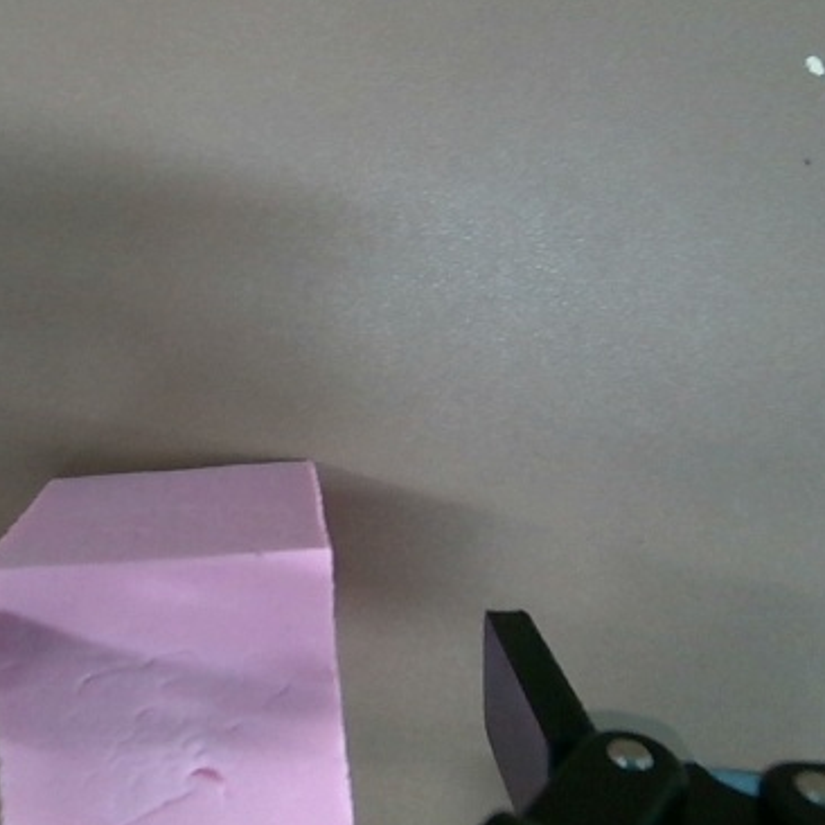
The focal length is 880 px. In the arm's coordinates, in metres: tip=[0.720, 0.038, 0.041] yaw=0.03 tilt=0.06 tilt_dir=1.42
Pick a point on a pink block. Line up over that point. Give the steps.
Pink block: pixel (165, 672)
Where the gripper would land: (227, 630)
Error right in the image: about -0.009 m
Error up in the image: about 0.000 m
Image right, in the arm's axes = (cos(yaw), sin(yaw)) = (cos(0.03), sin(0.03)) = (1.000, 0.030)
Image up, in the arm's axes = (-sin(yaw), cos(yaw)) = (-0.030, 1.000)
Move = error right * image right + error up * image up = -0.009 * (1.000, 0.030) + 0.000 * (-0.030, 1.000) = (-0.009, 0.000) m
New position = tip + move = (0.720, 0.038) + (-0.009, 0.000) = (0.711, 0.038) m
Length of the move = sqrt((-0.009)^2 + 0.000^2) = 0.009 m
Lined up to begin with (within 0.02 m)? 0.009 < 0.02, so yes
